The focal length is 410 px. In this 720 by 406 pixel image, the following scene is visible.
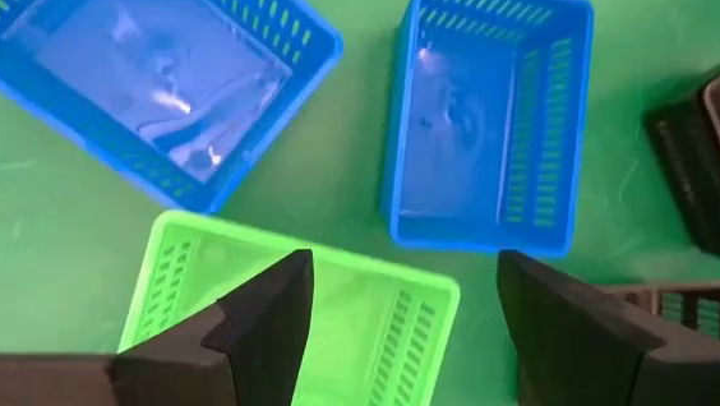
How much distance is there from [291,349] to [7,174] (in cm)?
21.4

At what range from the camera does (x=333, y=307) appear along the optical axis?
0.258 metres

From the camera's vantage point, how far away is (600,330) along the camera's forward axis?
65 millimetres

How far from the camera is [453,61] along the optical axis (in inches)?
10.79

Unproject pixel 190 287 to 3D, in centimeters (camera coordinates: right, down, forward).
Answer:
(-9.6, 4.8, 23.5)

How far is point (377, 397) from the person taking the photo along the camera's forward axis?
25.2 centimetres

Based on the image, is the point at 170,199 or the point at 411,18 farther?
the point at 411,18

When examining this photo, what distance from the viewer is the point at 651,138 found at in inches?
12.54

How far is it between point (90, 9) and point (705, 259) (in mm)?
477

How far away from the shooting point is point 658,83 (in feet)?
1.060

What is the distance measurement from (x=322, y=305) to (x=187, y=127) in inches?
5.17

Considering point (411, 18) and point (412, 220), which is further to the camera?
point (412, 220)

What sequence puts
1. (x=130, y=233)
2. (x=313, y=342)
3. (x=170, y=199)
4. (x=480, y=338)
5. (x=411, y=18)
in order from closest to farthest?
(x=170, y=199) < (x=411, y=18) < (x=130, y=233) < (x=313, y=342) < (x=480, y=338)

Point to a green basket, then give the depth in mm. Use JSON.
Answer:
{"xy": [326, 312], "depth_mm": 257}

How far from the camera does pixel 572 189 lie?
235 millimetres

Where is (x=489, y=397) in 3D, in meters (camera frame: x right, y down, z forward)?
(0.092, 0.139, 0.292)

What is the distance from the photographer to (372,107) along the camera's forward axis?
263 mm

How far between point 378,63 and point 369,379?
0.202 metres
